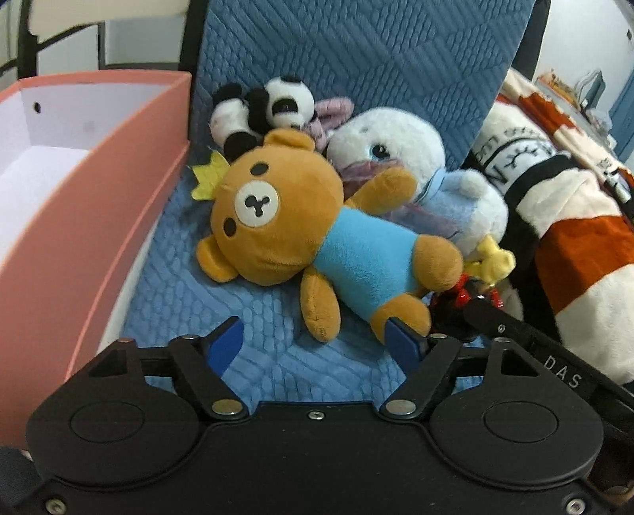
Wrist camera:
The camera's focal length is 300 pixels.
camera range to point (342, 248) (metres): 0.23
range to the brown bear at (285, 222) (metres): 0.23
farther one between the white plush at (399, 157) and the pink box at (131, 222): white plush
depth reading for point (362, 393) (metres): 0.22
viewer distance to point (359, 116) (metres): 0.30
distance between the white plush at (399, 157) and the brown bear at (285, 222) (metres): 0.13
